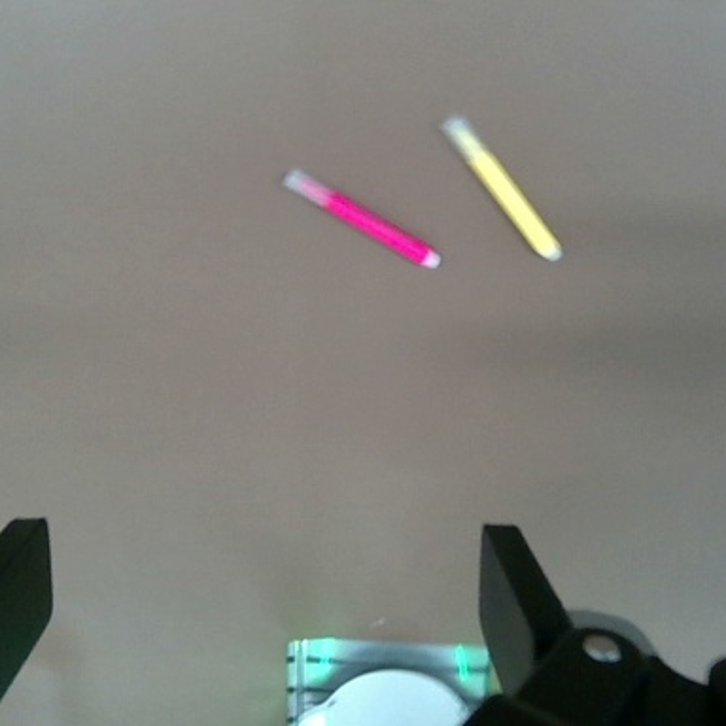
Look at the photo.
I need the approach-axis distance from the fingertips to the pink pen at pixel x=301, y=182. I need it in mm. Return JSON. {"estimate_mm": 418}
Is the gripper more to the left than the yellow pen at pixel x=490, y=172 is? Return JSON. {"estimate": true}
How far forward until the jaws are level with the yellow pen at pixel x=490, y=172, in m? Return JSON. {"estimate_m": 0.401}
